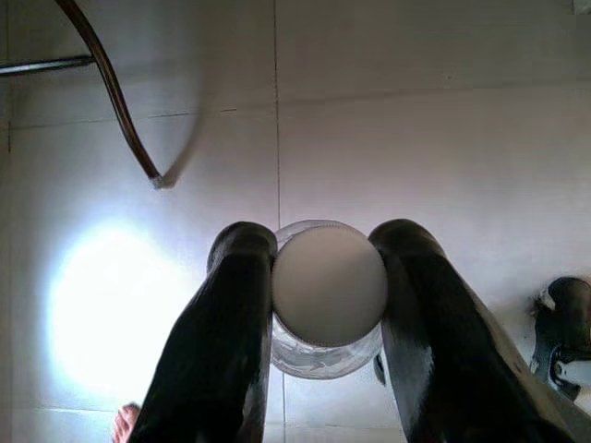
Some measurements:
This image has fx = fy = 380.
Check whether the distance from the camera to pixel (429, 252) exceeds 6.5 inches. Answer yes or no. no
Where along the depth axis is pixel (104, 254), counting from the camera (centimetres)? roughly 75.1 centimetres
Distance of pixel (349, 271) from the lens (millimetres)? roughly 84 millimetres
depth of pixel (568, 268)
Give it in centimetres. roughly 58.8 centimetres
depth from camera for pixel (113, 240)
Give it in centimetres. roughly 74.6 centimetres
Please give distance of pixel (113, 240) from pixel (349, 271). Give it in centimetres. roughly 76.4 centimetres
